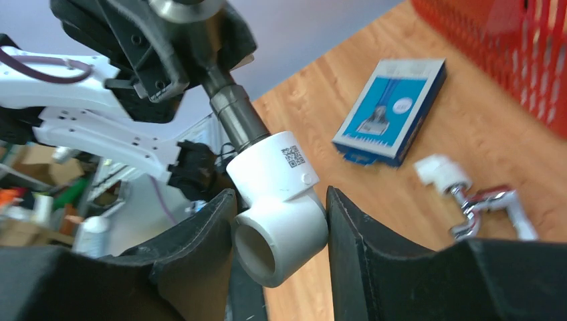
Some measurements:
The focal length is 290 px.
Moving the gripper left: does that take it away from the blue-and-white box located at (374, 136)? Reply YES or NO.
YES

If the white elbow fitting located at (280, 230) stays put, does the blue-and-white box located at (374, 136) need a nudge closer to the camera or farther from the camera to meet it?
closer

To reach the blue-and-white box located at (374, 136), which way would the white elbow fitting need to slide across the image, right or left?
right

Up or down in the image: which way must the white elbow fitting move to reach the blue-and-white box located at (374, 136)?
up

